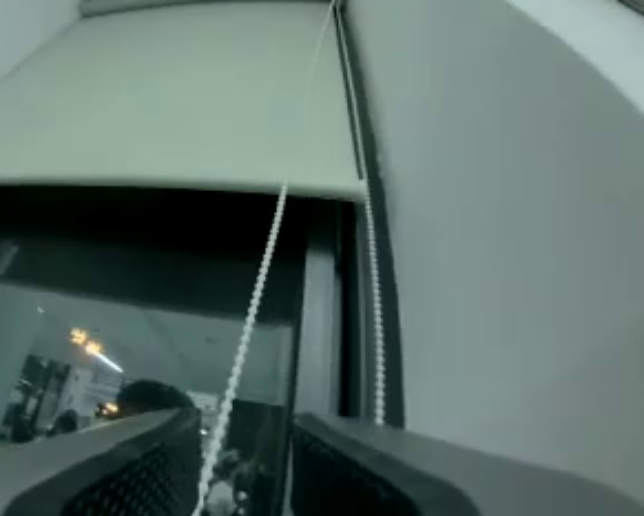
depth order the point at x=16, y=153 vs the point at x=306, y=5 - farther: The point at x=306, y=5.
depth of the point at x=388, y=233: 14.0 inches.
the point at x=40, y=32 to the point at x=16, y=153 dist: 21.3 inches.
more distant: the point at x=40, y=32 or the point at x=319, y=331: The point at x=40, y=32.
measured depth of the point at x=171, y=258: 13.2 inches.
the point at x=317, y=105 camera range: 18.0 inches.
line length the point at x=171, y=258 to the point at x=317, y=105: 11.7 inches.
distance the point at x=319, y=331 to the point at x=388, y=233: 4.9 inches.
